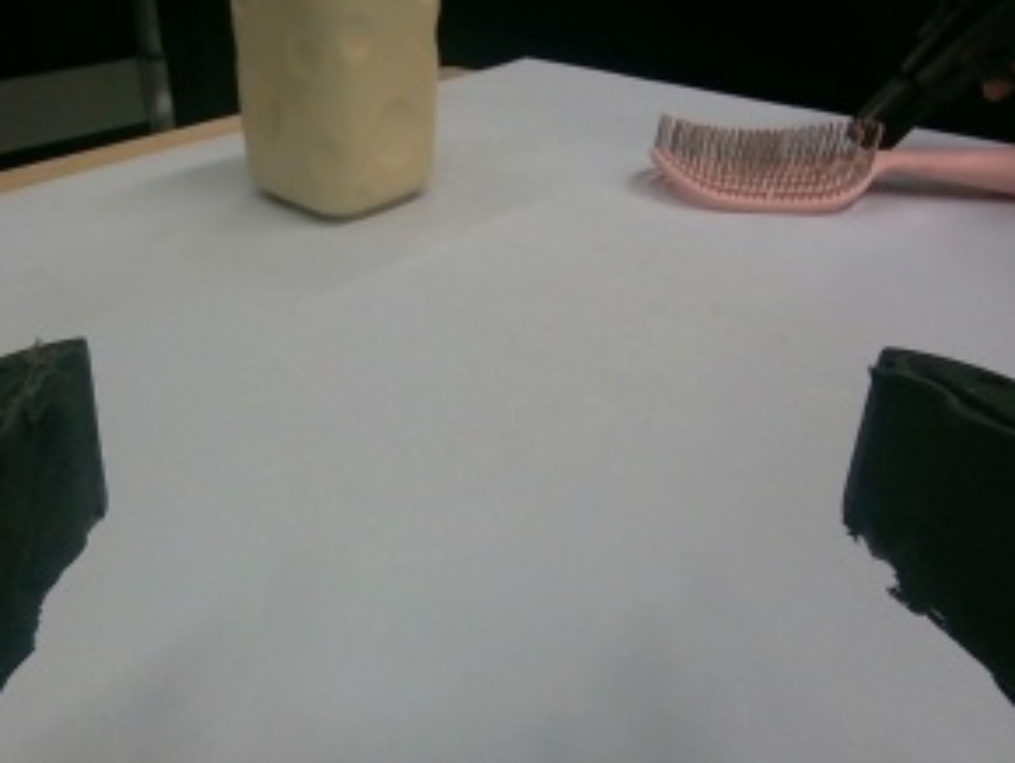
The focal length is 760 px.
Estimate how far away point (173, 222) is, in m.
0.387
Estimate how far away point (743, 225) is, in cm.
39.1
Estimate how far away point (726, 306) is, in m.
0.319
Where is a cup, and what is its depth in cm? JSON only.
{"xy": [334, 19], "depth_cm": 33.0}
